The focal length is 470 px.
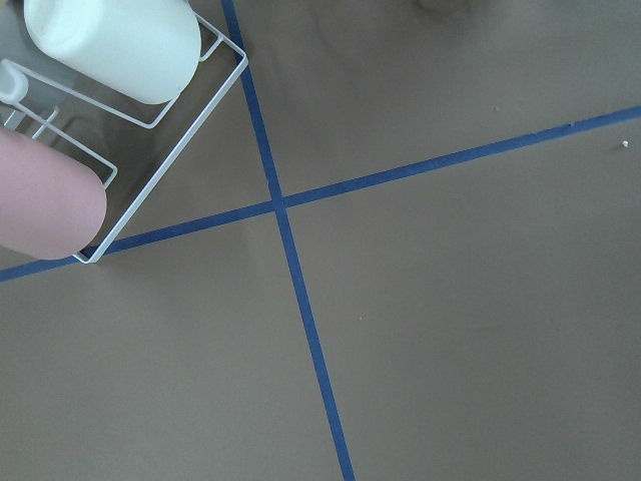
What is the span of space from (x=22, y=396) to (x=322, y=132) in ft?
1.175

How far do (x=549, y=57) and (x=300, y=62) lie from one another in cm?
22.0

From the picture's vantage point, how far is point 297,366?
0.417 m

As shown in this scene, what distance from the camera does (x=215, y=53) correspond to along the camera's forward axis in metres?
0.412

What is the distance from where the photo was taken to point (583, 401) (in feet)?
1.365

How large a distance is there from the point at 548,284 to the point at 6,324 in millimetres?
486

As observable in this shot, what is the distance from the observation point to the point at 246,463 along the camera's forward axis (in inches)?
16.44

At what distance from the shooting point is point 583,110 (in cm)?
41.3

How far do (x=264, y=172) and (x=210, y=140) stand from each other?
5.6 centimetres

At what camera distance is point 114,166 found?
1.324ft

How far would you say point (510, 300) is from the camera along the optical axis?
1.362 ft

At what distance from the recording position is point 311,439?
41.7 centimetres

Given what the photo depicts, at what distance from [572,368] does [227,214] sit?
0.337 m

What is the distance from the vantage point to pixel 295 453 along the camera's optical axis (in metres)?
0.417

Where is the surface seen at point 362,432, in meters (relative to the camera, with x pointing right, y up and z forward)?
(0.037, -0.169, 0.417)

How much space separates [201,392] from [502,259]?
0.293 meters

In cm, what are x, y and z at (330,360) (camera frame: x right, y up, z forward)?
(0.8, -10.5, 41.7)

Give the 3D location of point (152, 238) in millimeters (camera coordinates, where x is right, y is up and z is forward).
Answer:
(-150, 4, 415)
